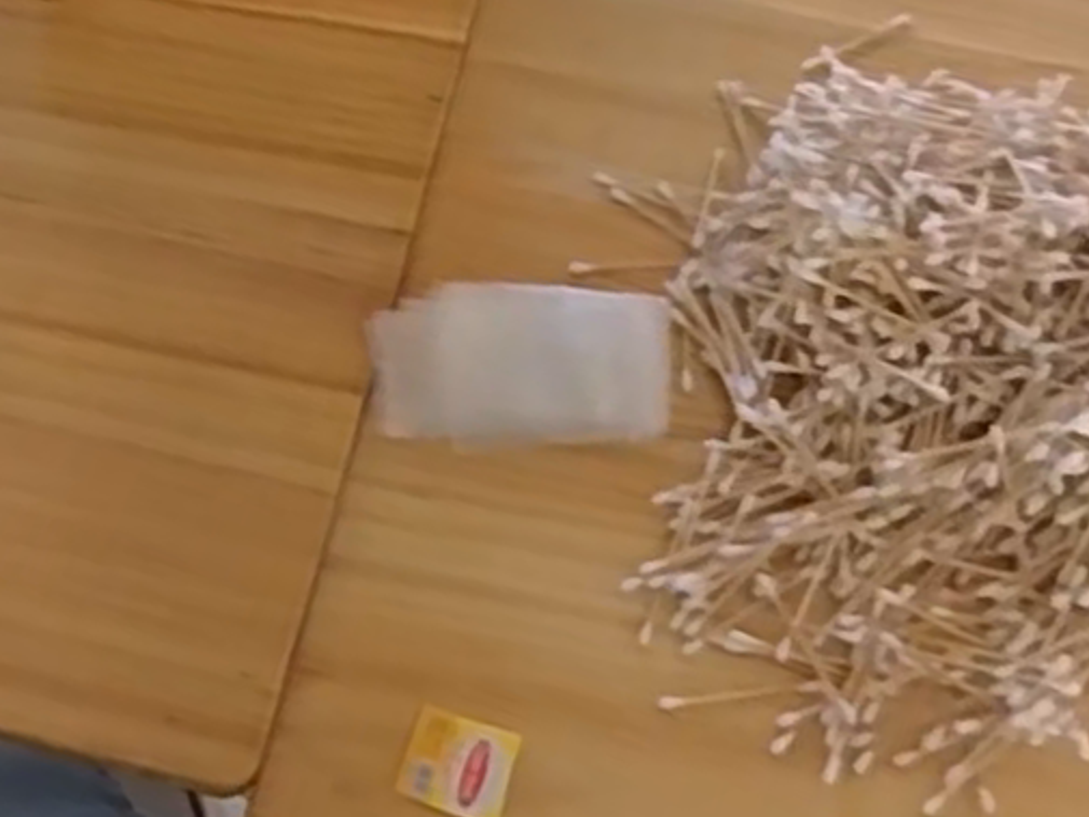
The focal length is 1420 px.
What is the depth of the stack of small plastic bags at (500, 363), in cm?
67.2
